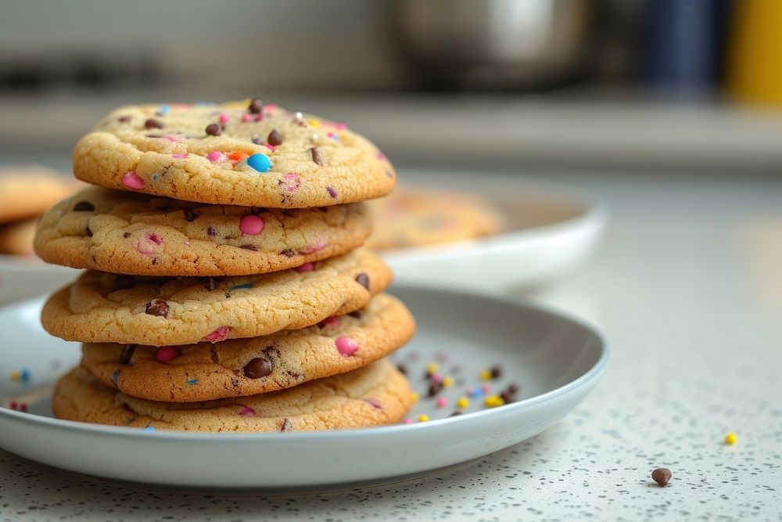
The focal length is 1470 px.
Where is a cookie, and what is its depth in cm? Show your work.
Position in the image: (249, 413)
Opposite edges: (55, 410), (411, 401)
Size in pixels = √((411 − 55)² + (410 − 401)²) = 356 px
Physical size ≈ 8.6 cm
Depth = focal length × physical size / size in pixels = 1470 × 8.6 / 356 = 35.5 cm
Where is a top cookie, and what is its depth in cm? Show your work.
Position in the image: (233, 155)
Opposite edges: (76, 145), (392, 169)
Size in pixels = √((392 − 76)² + (169 − 145)²) = 317 px
Physical size ≈ 7.5 cm
Depth = focal length × physical size / size in pixels = 1470 × 7.5 / 317 = 34.8 cm
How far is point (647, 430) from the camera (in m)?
0.37
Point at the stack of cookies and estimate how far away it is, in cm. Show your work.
Position in the image: (226, 274)
Opposite edges: (69, 199), (410, 393)
Size in pixels = √((410 − 69)² + (393 − 199)²) = 392 px
Physical size ≈ 9.3 cm
Depth = focal length × physical size / size in pixels = 1470 × 9.3 / 392 = 34.9 cm
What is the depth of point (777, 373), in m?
0.42
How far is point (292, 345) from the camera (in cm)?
34.9
